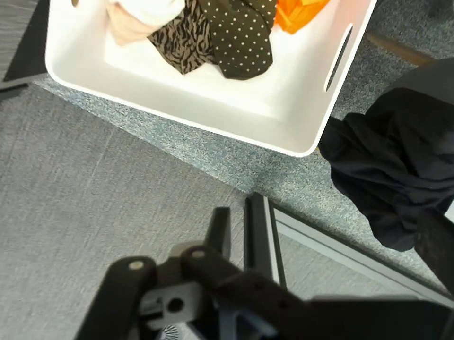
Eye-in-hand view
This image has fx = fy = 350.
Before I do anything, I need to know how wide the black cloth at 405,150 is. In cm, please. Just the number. 20.8
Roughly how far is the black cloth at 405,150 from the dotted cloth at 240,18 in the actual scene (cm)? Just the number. 31.6
